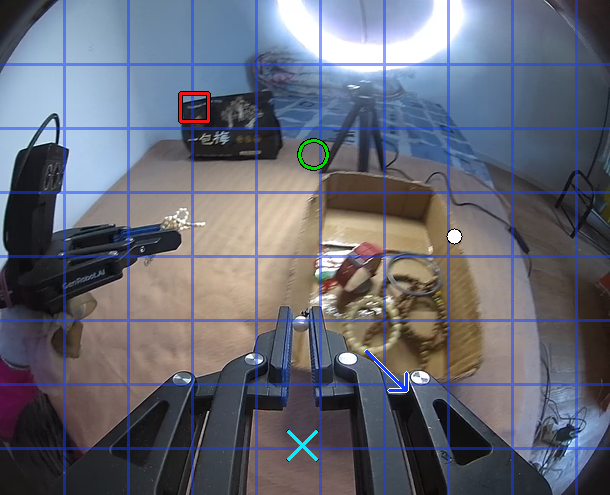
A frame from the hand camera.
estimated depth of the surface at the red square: 42.5 centimetres
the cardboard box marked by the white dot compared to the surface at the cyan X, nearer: The surface at the cyan X
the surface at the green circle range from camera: 48.5 centimetres
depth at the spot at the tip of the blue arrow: 6.4 centimetres
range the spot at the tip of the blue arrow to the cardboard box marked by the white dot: 23.2 centimetres
